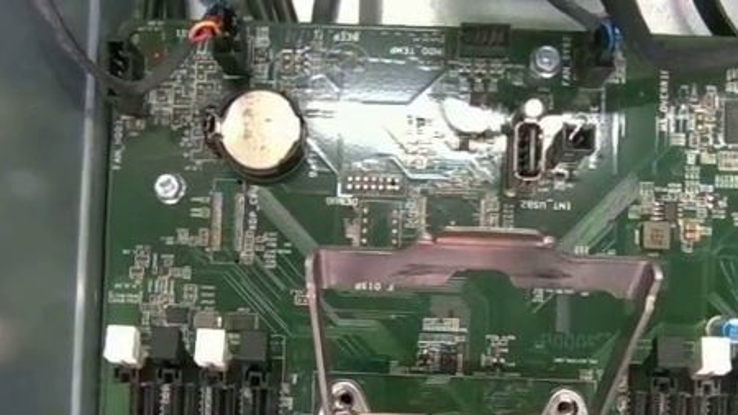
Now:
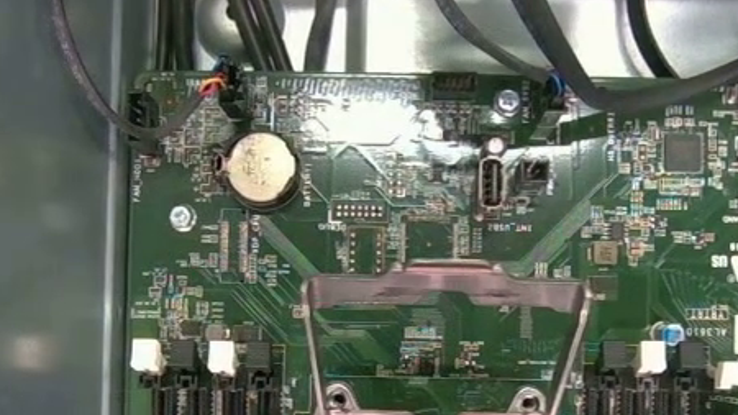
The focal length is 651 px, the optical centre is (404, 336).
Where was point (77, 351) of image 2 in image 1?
[42, 339]
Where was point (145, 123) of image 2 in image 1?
[127, 76]
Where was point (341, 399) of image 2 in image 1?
[349, 399]
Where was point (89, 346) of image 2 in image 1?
[56, 334]
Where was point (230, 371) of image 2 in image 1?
[220, 364]
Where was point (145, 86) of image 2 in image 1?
[129, 36]
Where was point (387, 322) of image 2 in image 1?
[404, 311]
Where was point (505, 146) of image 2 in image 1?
[544, 110]
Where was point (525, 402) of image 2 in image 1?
[561, 406]
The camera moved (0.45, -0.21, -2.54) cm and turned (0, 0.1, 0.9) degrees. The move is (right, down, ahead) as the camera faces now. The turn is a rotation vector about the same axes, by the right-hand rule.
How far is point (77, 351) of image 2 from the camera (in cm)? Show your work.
Match in image 1: (42, 339)
Lens distortion: small
Without the rotation = (42, 339) rotated by (0, -0.1, -0.9) degrees = (41, 345)
Parallax in x = 41 - 77 = -36 px
Pixels from centre = 41 - 404 = -363 px
Depth = (focal length * move right - pixels from centre * move ahead) / parallax = (651 * 0.45 - (-363) * (-2.54)) / (-36) = (292.95 - 922.02) / (-36) = -629.07 / (-36) = 17.5 cm
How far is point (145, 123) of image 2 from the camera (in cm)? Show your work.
Match in image 1: (127, 76)
Lens distortion: small
Without the rotation = (127, 76) rotated by (0, -0.1, -0.9) degrees = (122, 80)
Parallax in y = 80 - 123 = -43 px
Pixels from centre = 80 - 336 = -256 px
Depth = (focal length * move down - pixels from centre * move ahead) / parallax = (651 * (-0.21) - (-256) * (-2.54)) / (-43) = (-136.71 - 650.24) / (-43) = -786.95 / (-43) = 18.3 cm
